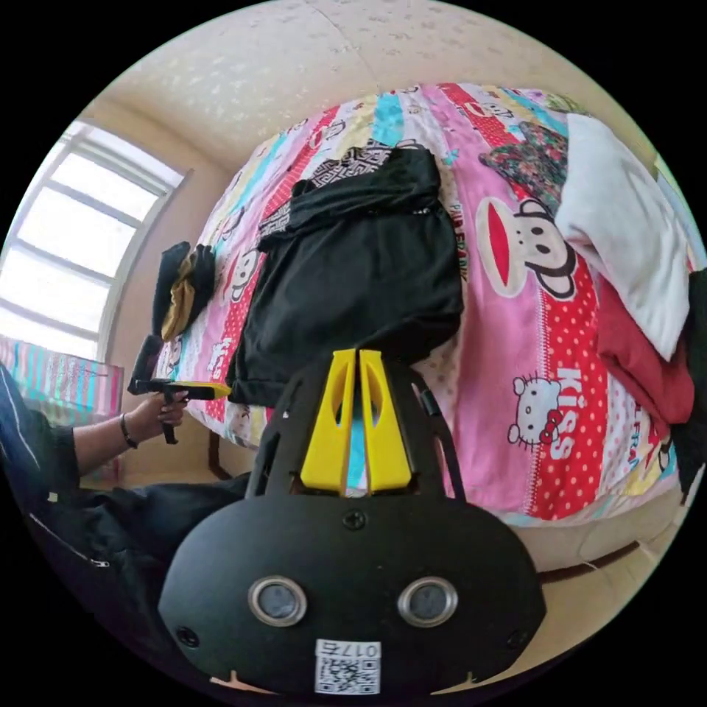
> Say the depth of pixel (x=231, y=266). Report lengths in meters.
0.520 meters.
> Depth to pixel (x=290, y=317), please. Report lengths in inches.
13.3 inches.
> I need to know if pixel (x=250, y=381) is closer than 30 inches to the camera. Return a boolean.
True
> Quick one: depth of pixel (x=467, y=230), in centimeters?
26.3 centimeters.
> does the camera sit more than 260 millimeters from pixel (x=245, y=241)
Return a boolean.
True
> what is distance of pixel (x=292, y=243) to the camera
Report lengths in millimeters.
391 millimeters.
